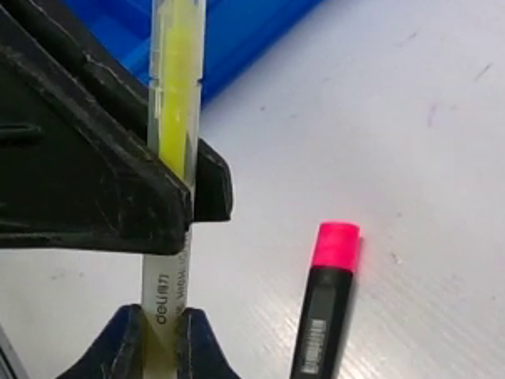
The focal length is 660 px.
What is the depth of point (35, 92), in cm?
13.1
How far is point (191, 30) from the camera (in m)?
0.12
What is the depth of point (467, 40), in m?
0.46
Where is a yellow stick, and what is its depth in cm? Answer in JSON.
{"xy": [176, 45], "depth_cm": 12.3}
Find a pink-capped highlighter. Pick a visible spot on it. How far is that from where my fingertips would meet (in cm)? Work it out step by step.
Where the fingertips would meet: at (161, 325), depth ≈ 14.9 cm
Pink-capped highlighter: at (325, 304), depth ≈ 39.1 cm
Forward = object depth − fingertip depth = 39.1 − 14.9 = 24.2 cm
Right of the fingertips ≈ 8.8 cm
Down from the fingertips ≈ 1.9 cm
Total distance = √(forward² + right² + down²) = √(24.2² + 8.8² + 1.9²) = 25.8 cm
